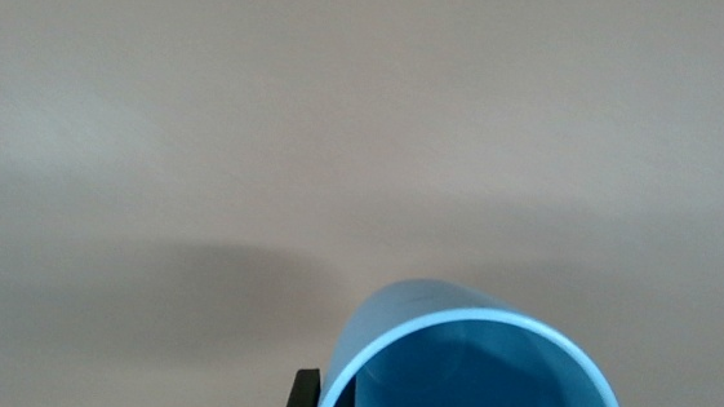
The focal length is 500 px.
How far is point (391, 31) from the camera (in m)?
0.304
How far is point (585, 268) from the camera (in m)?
0.333
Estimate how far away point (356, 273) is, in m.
0.317
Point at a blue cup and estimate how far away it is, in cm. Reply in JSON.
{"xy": [444, 361], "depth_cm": 24.4}
